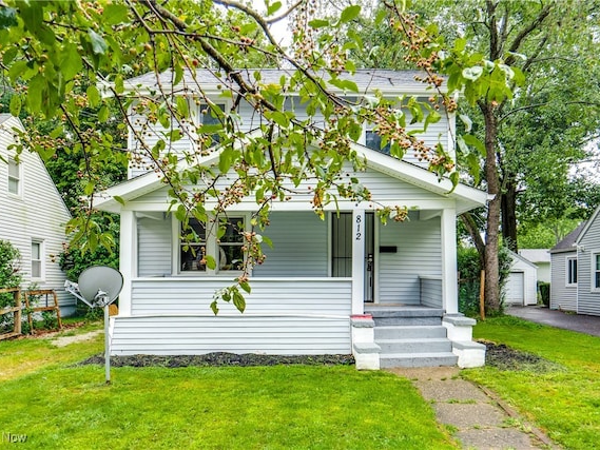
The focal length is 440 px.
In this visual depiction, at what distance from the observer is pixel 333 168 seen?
7.69ft

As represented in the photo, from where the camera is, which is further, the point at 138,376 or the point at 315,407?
the point at 138,376

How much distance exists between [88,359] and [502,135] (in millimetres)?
14568

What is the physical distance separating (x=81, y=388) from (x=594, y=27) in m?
13.6

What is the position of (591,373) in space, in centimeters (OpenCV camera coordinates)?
(428, 219, 640)

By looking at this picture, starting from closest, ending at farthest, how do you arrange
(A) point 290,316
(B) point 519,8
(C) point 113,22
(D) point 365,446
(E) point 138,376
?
(C) point 113,22 → (D) point 365,446 → (E) point 138,376 → (A) point 290,316 → (B) point 519,8

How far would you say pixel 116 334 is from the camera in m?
7.55

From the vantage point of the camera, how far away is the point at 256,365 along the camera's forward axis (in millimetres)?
6853

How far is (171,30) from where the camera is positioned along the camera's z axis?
193cm

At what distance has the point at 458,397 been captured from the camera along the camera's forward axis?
17.5 feet

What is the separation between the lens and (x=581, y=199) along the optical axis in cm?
1935

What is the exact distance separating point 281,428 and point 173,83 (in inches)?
144

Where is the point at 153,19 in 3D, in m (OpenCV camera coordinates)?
(-0.73, -1.02, 2.19)

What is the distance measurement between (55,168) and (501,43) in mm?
15734

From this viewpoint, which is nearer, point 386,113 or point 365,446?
point 386,113

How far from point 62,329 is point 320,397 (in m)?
8.96

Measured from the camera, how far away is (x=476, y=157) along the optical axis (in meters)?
1.52

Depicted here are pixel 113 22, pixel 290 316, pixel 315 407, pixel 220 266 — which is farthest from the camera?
pixel 220 266

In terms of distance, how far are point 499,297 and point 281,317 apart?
8795 mm

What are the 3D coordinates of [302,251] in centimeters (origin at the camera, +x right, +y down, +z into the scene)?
(5, 57, 942)

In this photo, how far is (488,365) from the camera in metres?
6.87

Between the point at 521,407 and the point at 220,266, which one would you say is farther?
the point at 220,266

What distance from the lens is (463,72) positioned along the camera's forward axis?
4.62ft
